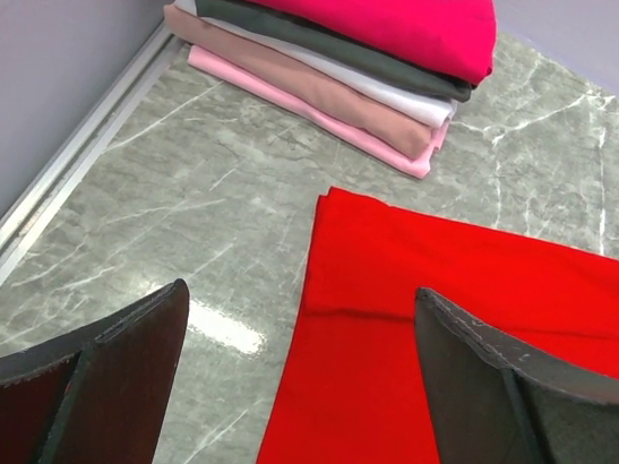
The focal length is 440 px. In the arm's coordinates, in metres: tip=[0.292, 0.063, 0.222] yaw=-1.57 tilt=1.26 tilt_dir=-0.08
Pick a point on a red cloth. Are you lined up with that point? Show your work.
Red cloth: pixel (347, 444)
Going straight down, the gripper lands at: (241, 361)
Error right in the image ≈ 0.084 m
Error up in the image ≈ -0.059 m
Image right, in the arm's axes = (cos(yaw), sin(yaw)) = (cos(-1.57), sin(-1.57)) = (0.001, -1.000)
Image up, in the arm's axes = (-sin(yaw), cos(yaw)) = (1.000, 0.001)
Move = error right × image right + error up × image up = 0.084 × (0.001, -1.000) + (-0.059) × (1.000, 0.001) = (-0.059, -0.084) m
Target = tip + move = (0.292, 0.063) + (-0.059, -0.084) = (0.233, -0.021) m
Distance to move = √((-0.059)² + (-0.084)²) = 0.103 m
Lined up (within 0.02 m)? 0.103 ≥ 0.02, so no
